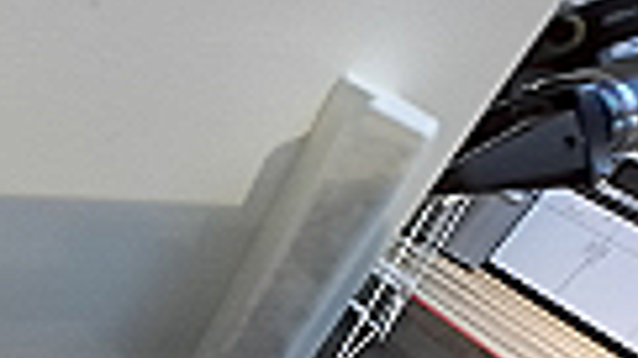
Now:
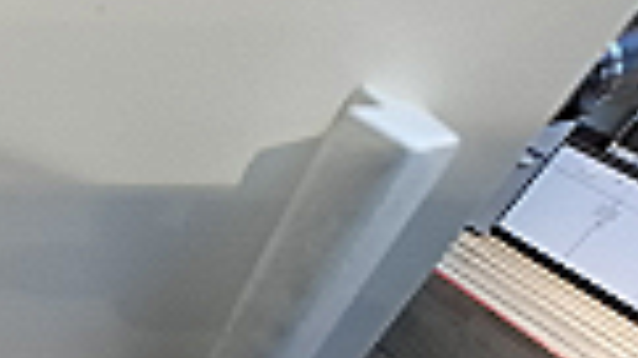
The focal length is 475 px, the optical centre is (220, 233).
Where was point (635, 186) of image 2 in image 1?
[621, 223]
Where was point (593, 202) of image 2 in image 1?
[582, 239]
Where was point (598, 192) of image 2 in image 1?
[587, 229]
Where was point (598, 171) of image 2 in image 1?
[586, 207]
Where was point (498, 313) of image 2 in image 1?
[490, 351]
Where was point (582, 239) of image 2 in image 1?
[572, 276]
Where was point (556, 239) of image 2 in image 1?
[546, 276]
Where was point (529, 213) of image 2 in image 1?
[520, 249]
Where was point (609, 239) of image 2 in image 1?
[598, 276]
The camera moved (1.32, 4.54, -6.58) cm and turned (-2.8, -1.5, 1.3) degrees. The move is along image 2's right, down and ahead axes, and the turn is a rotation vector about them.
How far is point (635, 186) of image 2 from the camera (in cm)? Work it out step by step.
In image 1: (621, 223)
Lens distortion: small
Corrected for the turn = (621, 223) rotated by (2.8, 1.5, -1.3) degrees = (643, 190)
Shift in x = 643 − 635 = 8 px, too small to triangulate
Depth by eye ≈ 346.1 cm
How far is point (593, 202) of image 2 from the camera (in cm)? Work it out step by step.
In image 1: (582, 239)
Lens distortion: small
Corrected for the turn = (582, 239) rotated by (2.8, 1.5, -1.3) degrees = (602, 207)
Shift in x = 602 − 593 = 9 px, too small to triangulate
Depth by eye ≈ 366.4 cm
